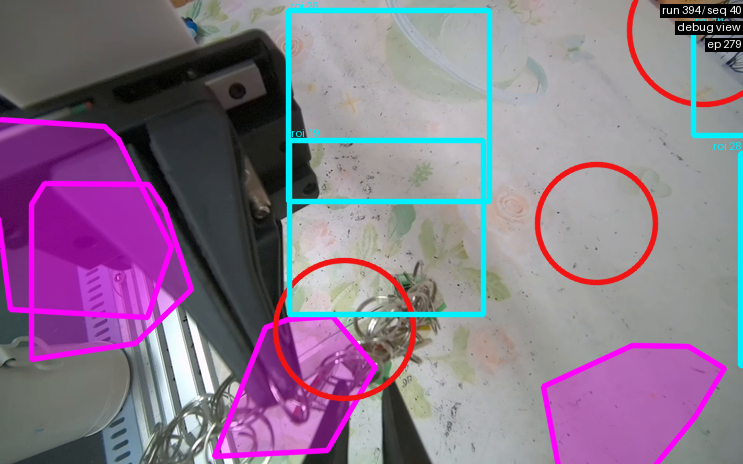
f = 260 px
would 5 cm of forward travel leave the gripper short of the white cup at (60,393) yes
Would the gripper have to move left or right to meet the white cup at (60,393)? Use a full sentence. To reach the white cup at (60,393), the hand has to go left.
